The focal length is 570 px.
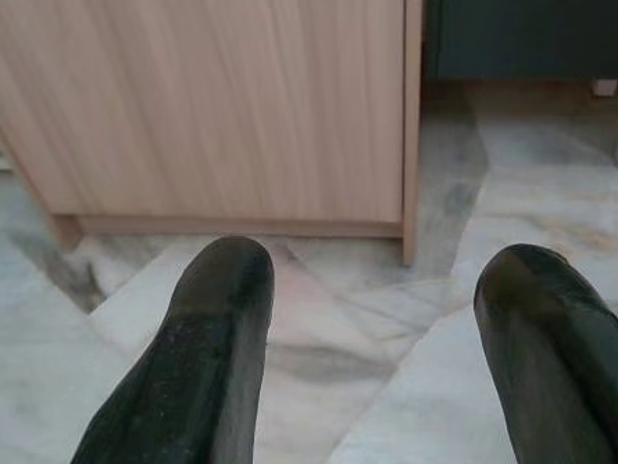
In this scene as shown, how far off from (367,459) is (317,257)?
0.341 meters

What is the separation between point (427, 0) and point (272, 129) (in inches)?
10.65

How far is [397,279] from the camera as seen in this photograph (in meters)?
0.851

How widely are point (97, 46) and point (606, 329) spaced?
2.359 feet

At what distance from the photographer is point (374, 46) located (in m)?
0.625

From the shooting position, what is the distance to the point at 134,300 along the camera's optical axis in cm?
88.1

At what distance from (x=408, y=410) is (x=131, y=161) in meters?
0.510

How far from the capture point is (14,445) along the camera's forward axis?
0.732 m

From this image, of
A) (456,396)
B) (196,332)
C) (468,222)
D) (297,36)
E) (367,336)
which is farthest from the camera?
(468,222)

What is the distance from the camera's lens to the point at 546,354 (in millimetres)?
73

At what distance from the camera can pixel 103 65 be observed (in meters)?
0.703

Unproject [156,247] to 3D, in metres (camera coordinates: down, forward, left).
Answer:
(0.027, 0.959, 0.258)

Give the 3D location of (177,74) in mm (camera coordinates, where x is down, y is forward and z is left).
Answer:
(-191, 693, 160)

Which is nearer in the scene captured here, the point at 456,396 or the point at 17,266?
the point at 456,396

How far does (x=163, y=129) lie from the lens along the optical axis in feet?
2.487

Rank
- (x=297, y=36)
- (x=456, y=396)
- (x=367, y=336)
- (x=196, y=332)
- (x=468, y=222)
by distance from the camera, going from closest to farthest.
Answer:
(x=196, y=332)
(x=297, y=36)
(x=456, y=396)
(x=367, y=336)
(x=468, y=222)

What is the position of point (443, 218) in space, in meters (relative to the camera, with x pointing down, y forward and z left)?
(-0.023, 0.935, -0.225)

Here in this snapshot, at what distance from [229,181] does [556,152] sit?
624 mm

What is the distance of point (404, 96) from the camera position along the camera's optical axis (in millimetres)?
664

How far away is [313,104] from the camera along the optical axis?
27.22 inches

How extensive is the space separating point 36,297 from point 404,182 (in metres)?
0.608

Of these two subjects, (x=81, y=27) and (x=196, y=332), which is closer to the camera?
(x=196, y=332)

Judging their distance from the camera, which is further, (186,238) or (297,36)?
(186,238)
